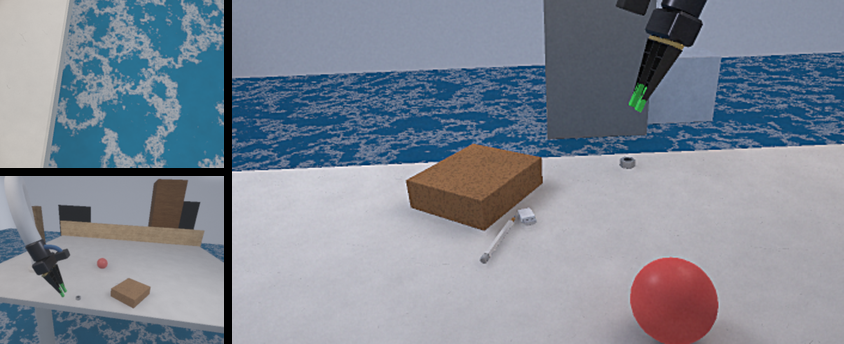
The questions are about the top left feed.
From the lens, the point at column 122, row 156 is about ninety-two centimetres away.
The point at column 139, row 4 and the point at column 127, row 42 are nineteen centimetres apart.
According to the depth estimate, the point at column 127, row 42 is one hundred eight centimetres from the camera.
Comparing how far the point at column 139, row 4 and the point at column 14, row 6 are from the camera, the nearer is the point at column 14, row 6.
